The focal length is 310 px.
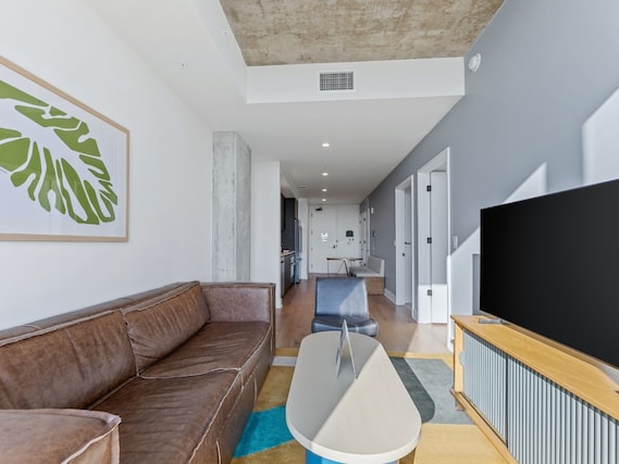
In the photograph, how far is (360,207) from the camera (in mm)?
10663

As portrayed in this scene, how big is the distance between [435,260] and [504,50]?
2.70 meters

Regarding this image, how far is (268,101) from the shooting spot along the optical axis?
2.97 m

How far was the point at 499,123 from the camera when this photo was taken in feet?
7.60

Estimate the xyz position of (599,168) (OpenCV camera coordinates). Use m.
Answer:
(1.35, -0.29, 1.46)

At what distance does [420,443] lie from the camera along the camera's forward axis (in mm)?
1696

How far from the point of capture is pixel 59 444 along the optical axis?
0.57m

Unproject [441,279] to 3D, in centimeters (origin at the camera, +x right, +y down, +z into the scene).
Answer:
(183, 67, 433)

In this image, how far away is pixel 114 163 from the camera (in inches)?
77.4

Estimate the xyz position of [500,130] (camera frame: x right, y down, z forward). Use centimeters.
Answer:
(141, -75, 230)

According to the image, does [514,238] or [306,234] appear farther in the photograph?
[306,234]

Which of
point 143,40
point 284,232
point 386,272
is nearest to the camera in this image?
point 143,40

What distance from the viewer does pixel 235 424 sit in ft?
4.91

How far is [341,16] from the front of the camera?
2.37 m

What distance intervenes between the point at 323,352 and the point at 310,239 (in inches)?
357

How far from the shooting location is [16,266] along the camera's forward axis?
134 cm

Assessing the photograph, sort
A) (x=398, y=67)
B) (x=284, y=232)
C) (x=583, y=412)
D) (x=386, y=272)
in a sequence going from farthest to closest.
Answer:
(x=284, y=232), (x=386, y=272), (x=398, y=67), (x=583, y=412)

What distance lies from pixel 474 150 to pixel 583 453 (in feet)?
7.31

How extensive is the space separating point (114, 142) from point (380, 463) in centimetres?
221

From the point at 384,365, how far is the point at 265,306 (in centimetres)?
120

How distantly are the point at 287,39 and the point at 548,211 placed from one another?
2.34 meters

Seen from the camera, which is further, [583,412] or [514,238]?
[514,238]

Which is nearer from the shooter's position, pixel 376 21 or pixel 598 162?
pixel 598 162
